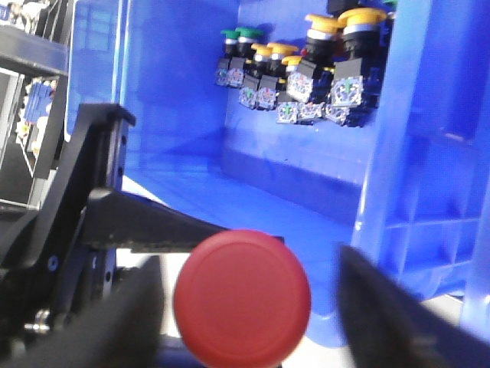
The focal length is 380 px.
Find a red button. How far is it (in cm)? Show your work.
Position in the image: (242, 298)
Endpoints: (174, 299), (310, 299)
Size in pixels = 310 - 174 = 136 px
True size ~ 3.7 cm
Distance from the camera = focal length * true size / size in pixels = 380 * 3.7 / 136 = 10.3 cm
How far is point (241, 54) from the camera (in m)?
0.533
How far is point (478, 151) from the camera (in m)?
0.202
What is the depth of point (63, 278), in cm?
14.6
